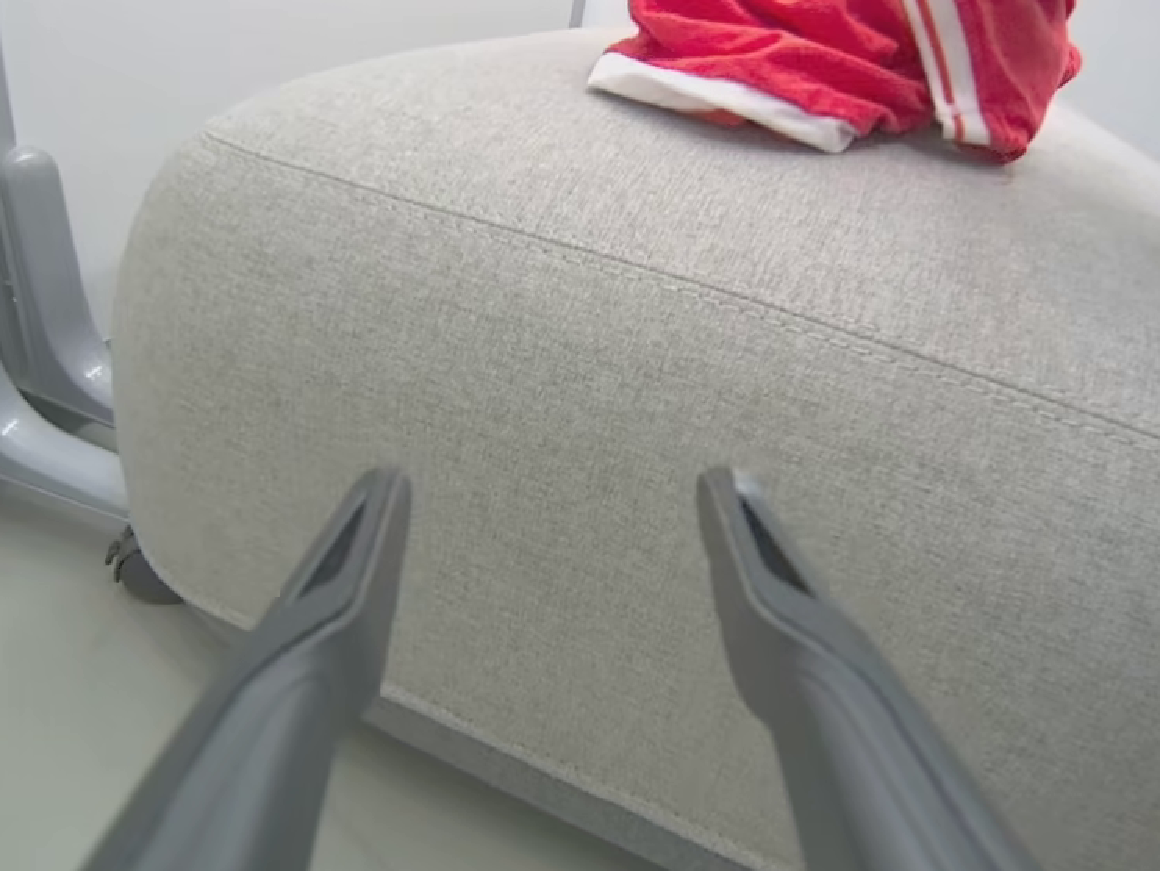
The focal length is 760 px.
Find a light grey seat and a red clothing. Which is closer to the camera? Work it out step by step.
Light grey seat: at (829, 444), depth ≈ 22.5 cm
Red clothing: at (829, 22), depth ≈ 28.4 cm
Comparison: 22.5 < 28.4
Closer: light grey seat
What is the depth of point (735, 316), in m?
0.23
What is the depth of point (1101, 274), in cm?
24.9
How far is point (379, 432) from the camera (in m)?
0.27
